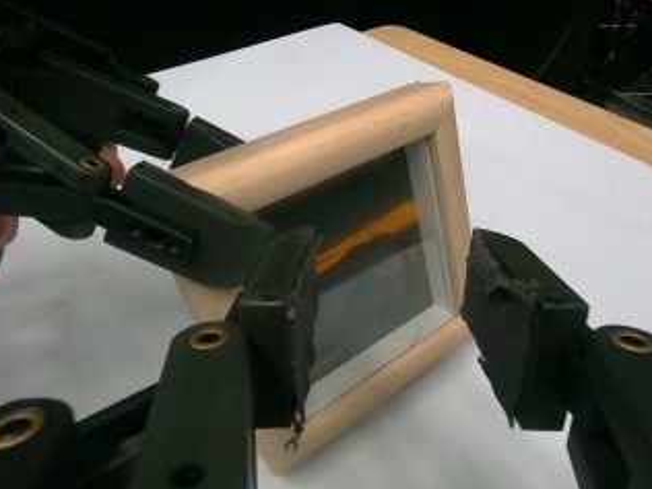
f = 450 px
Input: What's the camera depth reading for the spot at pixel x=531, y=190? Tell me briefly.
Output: Maybe 12.3 in.
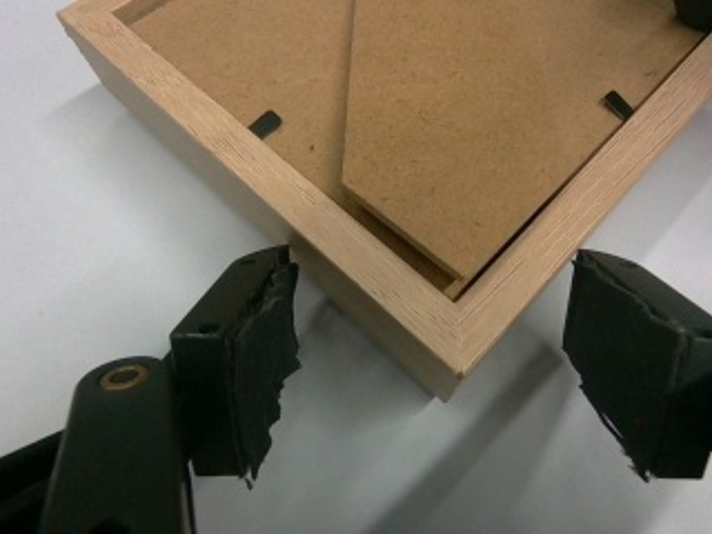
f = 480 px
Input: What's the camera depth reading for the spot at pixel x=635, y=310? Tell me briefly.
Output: Maybe 2.7 in.
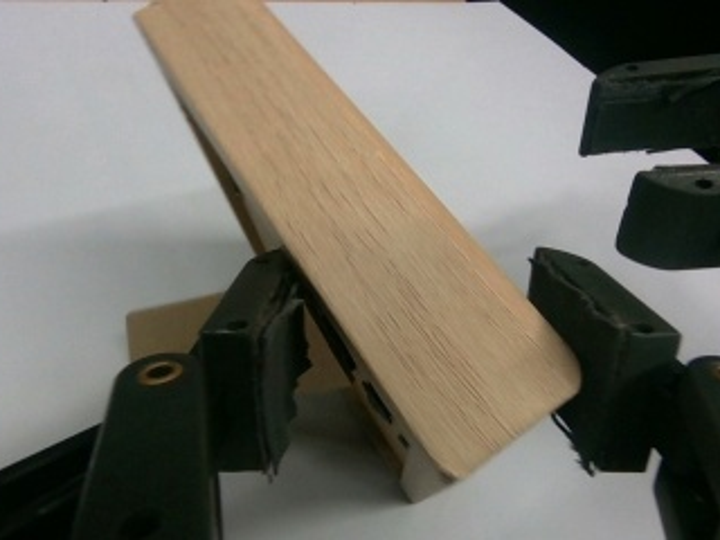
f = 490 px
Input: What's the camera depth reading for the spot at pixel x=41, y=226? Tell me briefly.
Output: Maybe 7.9 in.
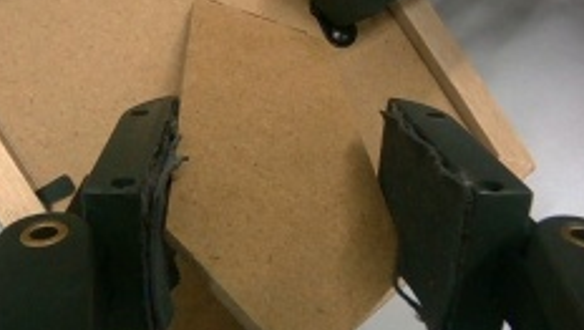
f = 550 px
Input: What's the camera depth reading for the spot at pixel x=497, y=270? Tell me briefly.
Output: Maybe 2.9 in.
